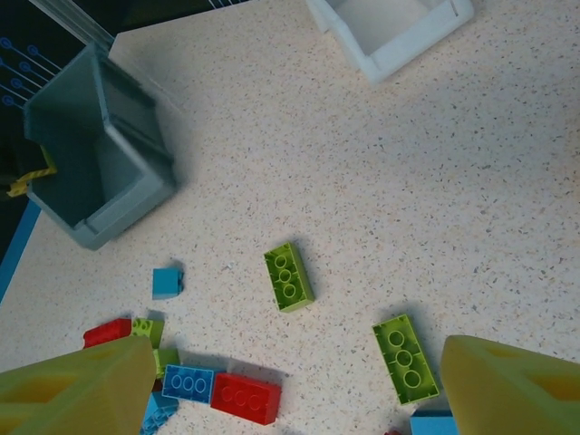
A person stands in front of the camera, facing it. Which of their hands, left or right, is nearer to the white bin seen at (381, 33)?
left
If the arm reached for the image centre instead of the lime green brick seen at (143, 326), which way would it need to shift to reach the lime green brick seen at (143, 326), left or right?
left
